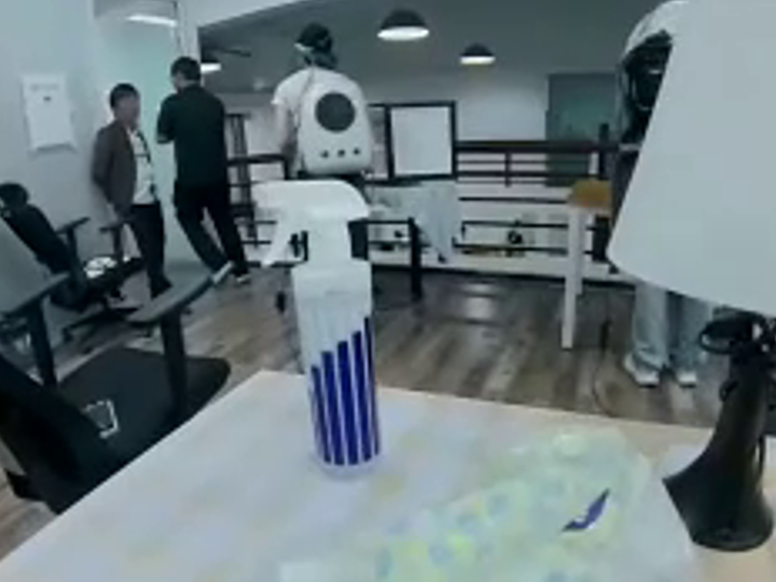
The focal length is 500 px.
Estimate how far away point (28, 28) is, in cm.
210.6
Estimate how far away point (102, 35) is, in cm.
259.9
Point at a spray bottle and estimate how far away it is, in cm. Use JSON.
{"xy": [312, 209], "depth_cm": 34.2}
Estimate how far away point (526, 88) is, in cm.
341.7
